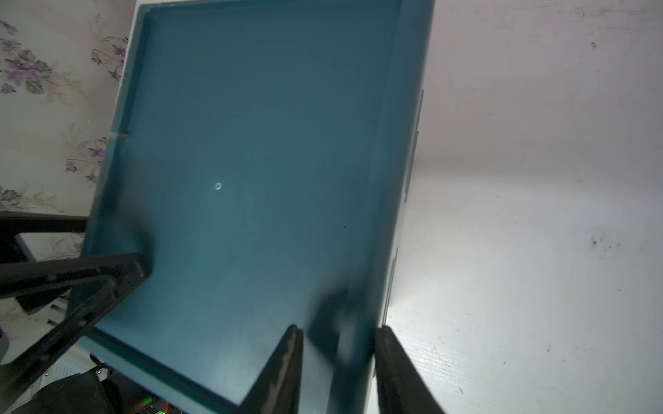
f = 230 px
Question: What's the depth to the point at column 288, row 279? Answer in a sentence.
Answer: Its depth is about 113 mm.

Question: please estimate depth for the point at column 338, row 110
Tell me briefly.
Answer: 113 mm.

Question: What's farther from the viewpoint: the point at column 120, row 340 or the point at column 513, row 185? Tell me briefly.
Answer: The point at column 513, row 185, by depth.

